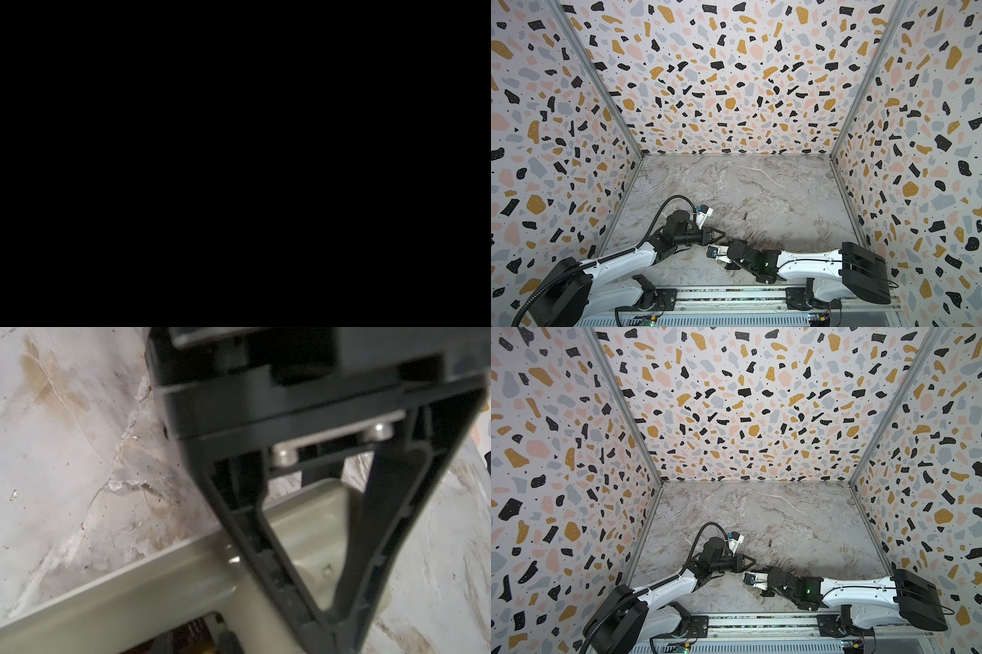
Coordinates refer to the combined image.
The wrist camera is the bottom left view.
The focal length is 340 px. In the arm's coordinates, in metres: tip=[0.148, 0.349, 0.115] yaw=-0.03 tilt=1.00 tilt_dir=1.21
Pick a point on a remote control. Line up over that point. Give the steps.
Remote control: pixel (129, 608)
Spot straight below the gripper: (184, 651)
Error right in the picture ≈ -0.019 m
Error up in the picture ≈ 0.009 m
Picture right, in the arm's axes = (cos(yaw), sin(yaw)) = (cos(-0.03), sin(-0.03)) = (1.000, -0.030)
Picture up, in the arm's axes = (-sin(yaw), cos(yaw)) = (0.030, 1.000)
Move = error right × picture right + error up × picture up = -0.019 × (1.000, -0.030) + 0.009 × (0.030, 1.000) = (-0.019, 0.010) m
New position = tip + move = (0.148, 0.349) + (-0.019, 0.010) = (0.129, 0.359) m
Distance to move = √((-0.019)² + 0.010²) = 0.021 m
Lined up already (within 0.02 m)? 0.021 ≥ 0.02, so no
